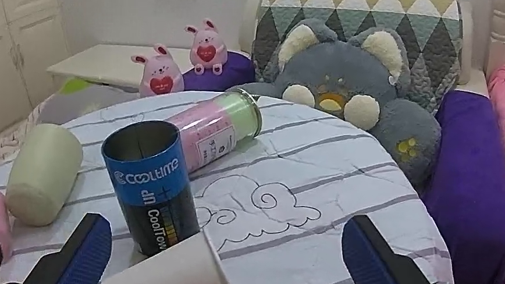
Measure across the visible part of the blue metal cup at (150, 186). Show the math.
Actual size ≈ 5.9 cm
Edges: (117, 197), (187, 174)
Apparent size = sqrt((187 - 117)^2 + (197 - 174)^2) = 74 px
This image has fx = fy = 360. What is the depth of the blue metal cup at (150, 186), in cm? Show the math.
Depth = focal length * actual size / apparent size = 360 * 5.9 / 74 = 28.7 cm
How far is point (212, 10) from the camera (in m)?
1.429
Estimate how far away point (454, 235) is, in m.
0.476
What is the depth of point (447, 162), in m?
0.606
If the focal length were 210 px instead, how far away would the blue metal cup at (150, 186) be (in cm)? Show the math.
Depth = focal length * actual size / apparent size = 210 * 5.9 / 74 = 16.7 cm
